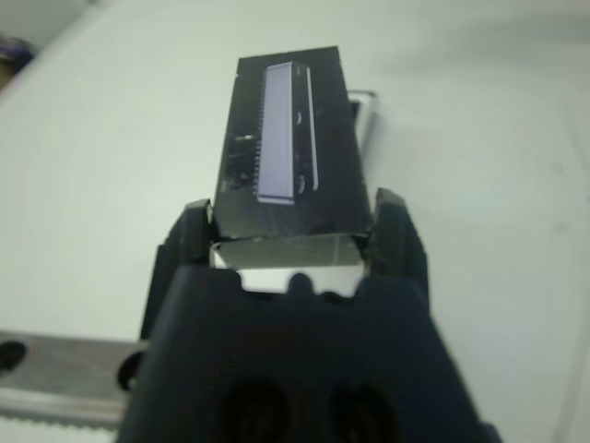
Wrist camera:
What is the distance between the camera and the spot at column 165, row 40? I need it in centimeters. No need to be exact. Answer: 42 cm
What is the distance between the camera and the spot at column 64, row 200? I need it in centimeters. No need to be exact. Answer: 29 cm
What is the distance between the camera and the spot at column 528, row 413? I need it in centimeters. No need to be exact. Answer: 14 cm
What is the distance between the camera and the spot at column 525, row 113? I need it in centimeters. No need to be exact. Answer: 22 cm
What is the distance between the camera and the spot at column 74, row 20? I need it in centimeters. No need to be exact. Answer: 201 cm
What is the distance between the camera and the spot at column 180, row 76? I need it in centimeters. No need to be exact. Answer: 36 cm
